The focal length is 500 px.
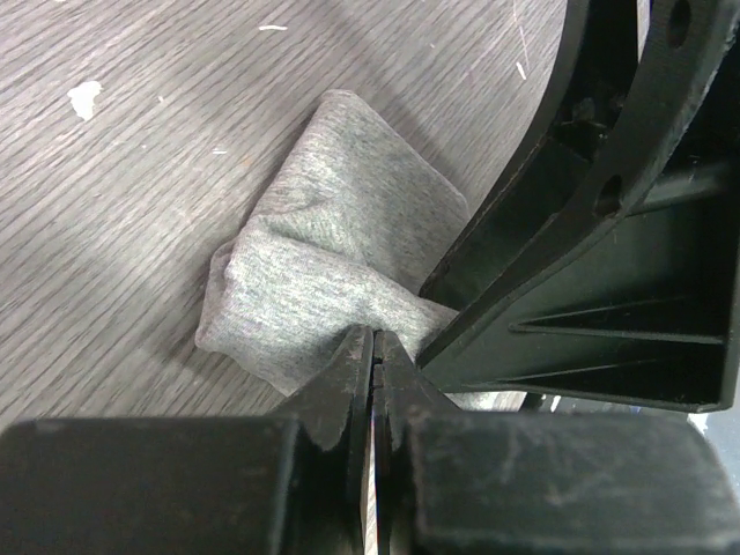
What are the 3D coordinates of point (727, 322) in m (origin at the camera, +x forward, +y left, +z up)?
(0.109, -0.080, -0.010)

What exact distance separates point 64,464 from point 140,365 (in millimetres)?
114

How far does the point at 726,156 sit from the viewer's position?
9.3 cm

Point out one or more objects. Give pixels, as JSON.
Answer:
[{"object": "small grey cloth underwear", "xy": [346, 248]}]

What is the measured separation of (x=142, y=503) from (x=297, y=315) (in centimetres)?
10.5

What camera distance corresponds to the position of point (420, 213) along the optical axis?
0.186 metres

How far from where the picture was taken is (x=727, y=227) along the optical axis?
9.9 cm

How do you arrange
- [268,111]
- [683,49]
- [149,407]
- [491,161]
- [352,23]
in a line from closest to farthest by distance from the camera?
[683,49] → [149,407] → [268,111] → [352,23] → [491,161]

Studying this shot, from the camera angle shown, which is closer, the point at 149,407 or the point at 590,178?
the point at 590,178

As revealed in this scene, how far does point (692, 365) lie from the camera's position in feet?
0.425

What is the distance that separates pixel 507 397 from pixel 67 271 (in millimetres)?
167

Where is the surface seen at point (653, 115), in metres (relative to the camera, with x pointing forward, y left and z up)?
(0.091, -0.052, 0.030)

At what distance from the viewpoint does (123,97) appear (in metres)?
0.141

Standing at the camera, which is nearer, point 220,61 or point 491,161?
point 220,61

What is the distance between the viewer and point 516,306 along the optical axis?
125 mm

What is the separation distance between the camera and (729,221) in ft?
0.321

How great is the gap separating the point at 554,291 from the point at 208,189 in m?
0.103

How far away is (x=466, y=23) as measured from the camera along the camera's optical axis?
0.217 meters
